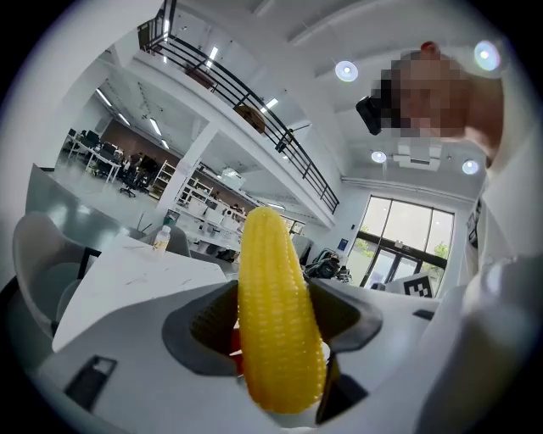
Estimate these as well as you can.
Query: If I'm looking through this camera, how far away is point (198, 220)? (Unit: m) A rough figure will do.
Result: about 2.55 metres
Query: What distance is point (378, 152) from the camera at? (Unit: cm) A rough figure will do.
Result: about 311 centimetres
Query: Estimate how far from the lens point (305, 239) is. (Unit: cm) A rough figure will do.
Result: about 507 centimetres
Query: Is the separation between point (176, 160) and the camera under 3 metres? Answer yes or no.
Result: no
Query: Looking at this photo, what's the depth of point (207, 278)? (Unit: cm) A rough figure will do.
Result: about 66 centimetres
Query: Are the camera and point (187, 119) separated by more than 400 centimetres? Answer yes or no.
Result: no
